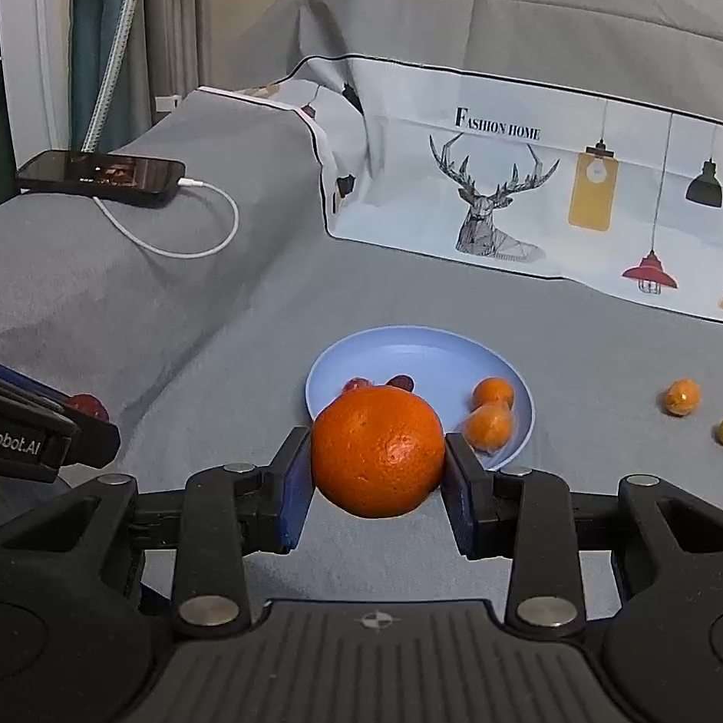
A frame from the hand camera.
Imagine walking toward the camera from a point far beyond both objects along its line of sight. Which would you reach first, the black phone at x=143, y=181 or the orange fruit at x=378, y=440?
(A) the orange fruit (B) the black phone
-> B
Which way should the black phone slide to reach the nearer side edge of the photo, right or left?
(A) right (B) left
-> B
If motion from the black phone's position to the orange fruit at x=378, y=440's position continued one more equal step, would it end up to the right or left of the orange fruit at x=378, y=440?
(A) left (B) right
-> B
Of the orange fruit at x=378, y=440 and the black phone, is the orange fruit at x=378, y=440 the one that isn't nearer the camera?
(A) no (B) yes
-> A
